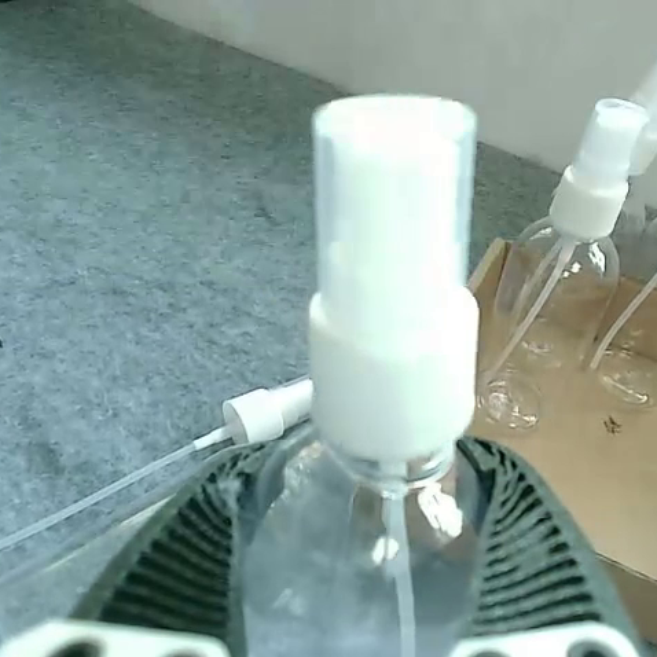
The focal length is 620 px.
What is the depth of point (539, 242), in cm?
23.5
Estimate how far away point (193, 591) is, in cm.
8.5
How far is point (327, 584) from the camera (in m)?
0.10
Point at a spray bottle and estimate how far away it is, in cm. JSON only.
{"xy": [560, 275], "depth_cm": 23.3}
